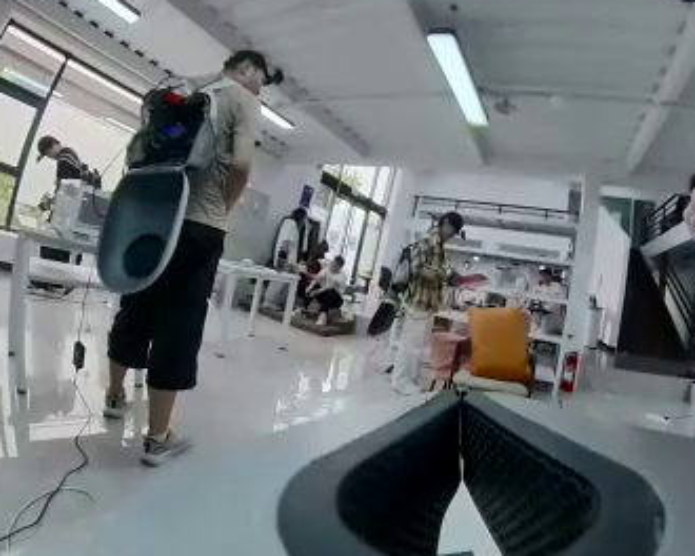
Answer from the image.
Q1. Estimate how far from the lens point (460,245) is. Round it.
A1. Around 141 inches.

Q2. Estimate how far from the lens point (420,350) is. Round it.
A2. Around 99 inches.

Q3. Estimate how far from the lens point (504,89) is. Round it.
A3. Around 94 inches.

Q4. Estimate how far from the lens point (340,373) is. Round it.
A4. Around 117 inches.

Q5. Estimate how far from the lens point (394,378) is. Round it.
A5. Around 105 inches.

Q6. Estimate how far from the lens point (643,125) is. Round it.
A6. Around 76 inches.

